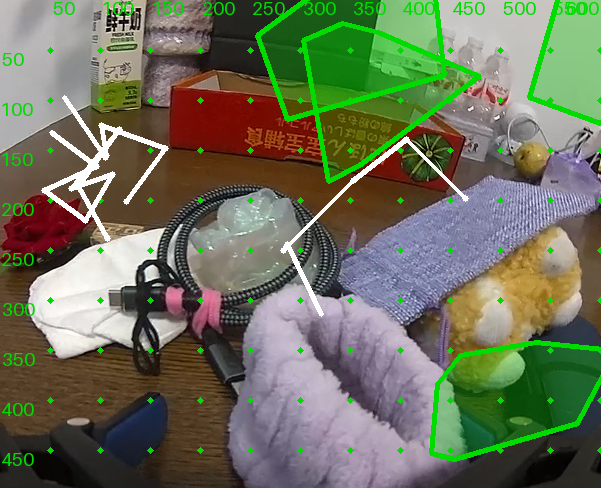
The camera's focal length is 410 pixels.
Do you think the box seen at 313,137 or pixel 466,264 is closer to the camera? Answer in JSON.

{"answer": "pixel 466,264"}

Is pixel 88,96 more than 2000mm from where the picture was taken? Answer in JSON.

{"answer": false}

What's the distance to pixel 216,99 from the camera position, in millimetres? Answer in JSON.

{"answer_mm": 419}

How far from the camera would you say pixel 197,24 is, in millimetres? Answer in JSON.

{"answer_mm": 593}

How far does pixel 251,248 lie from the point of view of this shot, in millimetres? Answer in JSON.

{"answer_mm": 194}

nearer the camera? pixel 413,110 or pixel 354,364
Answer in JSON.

{"answer": "pixel 354,364"}

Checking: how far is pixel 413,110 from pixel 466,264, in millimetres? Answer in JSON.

{"answer_mm": 517}

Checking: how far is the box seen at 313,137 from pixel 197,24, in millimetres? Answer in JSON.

{"answer_mm": 341}

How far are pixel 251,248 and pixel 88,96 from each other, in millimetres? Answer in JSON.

{"answer_mm": 750}

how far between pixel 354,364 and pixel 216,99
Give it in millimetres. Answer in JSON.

{"answer_mm": 361}

